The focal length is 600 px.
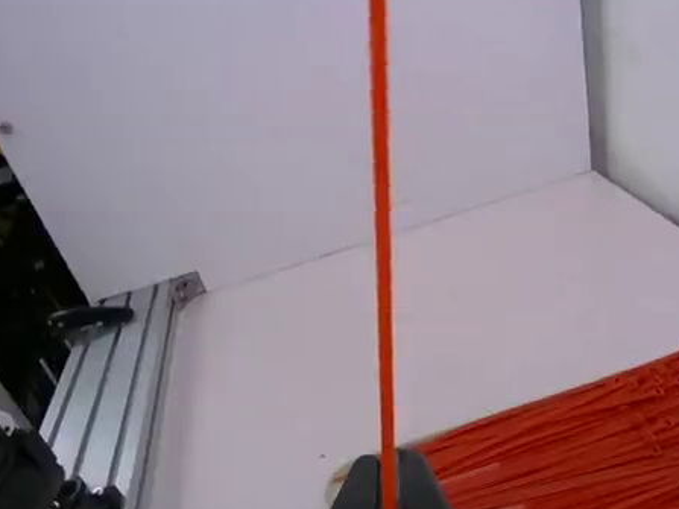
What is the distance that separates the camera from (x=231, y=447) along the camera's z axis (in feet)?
1.984

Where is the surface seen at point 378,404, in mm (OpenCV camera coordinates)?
(40, 152, 598)

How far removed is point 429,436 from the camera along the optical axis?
0.542m

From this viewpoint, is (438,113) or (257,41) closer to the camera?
(257,41)

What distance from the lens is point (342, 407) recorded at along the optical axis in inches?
23.91

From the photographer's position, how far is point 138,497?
559 millimetres

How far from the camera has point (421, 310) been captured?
2.340ft

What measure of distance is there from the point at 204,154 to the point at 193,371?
280 millimetres

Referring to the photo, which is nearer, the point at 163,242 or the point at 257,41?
the point at 257,41

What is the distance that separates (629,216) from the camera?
0.766 m

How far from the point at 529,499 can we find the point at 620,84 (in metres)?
0.599

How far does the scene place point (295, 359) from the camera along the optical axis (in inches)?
27.46

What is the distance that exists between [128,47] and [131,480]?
485mm

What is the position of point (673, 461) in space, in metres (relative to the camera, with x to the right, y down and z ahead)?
(0.262, 0.162, 0.442)

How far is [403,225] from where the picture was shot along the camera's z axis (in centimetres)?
88.3

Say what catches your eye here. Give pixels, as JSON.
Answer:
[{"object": "strap", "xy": [382, 201]}]

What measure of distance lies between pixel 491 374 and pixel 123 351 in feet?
1.453

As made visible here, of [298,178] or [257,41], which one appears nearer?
[257,41]
